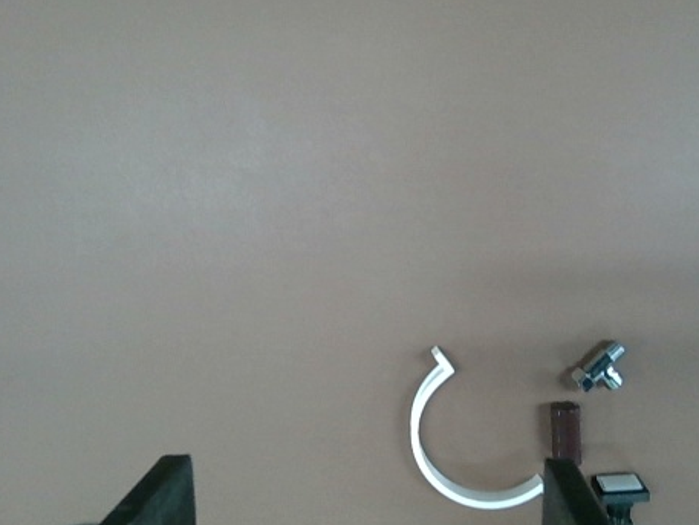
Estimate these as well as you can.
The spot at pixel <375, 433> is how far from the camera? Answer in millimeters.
It's roughly 622 mm from the lens.
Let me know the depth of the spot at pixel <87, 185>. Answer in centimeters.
Looks like 63.1 cm.
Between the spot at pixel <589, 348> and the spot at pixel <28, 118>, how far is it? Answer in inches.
That's roughly 24.4 in.
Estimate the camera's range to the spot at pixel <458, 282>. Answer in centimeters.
It's roughly 60.3 cm from the lens.
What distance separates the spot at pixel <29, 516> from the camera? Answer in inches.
The depth is 26.1 in.
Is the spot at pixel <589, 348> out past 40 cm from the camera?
yes
